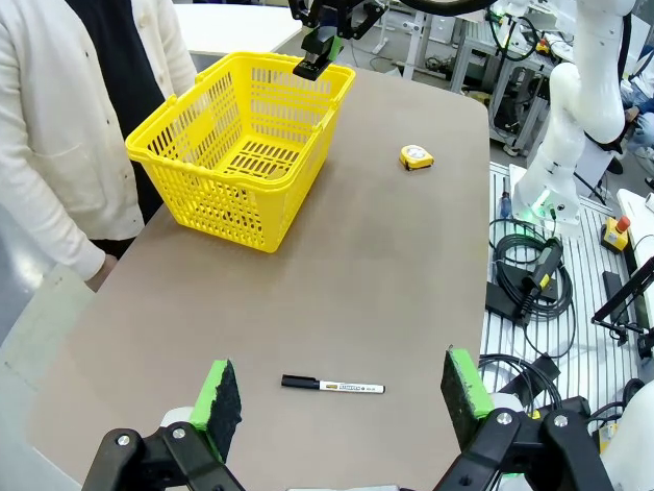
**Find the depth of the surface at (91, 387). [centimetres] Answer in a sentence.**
The surface at (91, 387) lies at roughly 44 cm from the camera.

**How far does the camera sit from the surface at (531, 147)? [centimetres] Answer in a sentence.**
From the lens, the surface at (531, 147) is about 231 cm away.

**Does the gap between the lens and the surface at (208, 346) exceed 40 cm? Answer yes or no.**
yes

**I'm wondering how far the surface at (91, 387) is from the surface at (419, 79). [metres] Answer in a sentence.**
Measured point to point, the surface at (419, 79) and the surface at (91, 387) are 3.01 m apart.

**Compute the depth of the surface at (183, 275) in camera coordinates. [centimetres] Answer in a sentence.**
The surface at (183, 275) appears at a camera distance of 57 cm.

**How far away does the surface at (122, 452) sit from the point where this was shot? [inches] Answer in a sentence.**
Relative to the camera, the surface at (122, 452) sits at a depth of 3 in.

